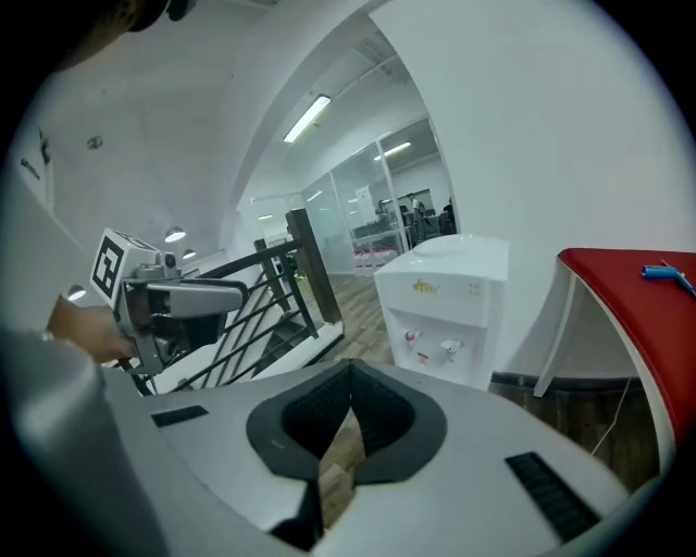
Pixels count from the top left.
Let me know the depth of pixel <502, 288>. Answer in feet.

About 0.7 ft

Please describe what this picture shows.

A wide-angle view from a gripper shows an indoor space with white walls, a water dispenser, a stair railing, a red-topped piece of furniture and a glass-walled room in the background.

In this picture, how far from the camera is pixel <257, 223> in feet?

About 10.4 ft

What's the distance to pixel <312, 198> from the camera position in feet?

About 11.9 ft

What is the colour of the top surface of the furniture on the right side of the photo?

Red

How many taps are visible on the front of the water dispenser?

There are two taps on the front of the water dispenser.

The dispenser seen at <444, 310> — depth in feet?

About 1.0 ft

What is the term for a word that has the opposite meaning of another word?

An antonym

